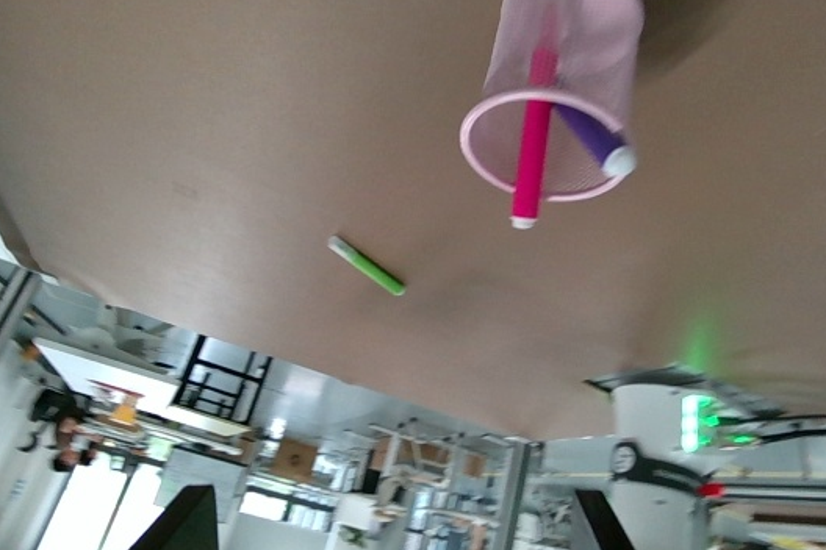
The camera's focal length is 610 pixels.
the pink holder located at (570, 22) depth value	12.0 in
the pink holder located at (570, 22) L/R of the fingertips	right
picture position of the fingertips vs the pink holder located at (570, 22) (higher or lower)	lower
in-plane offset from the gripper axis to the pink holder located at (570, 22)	3.1 in right, 6.8 in up
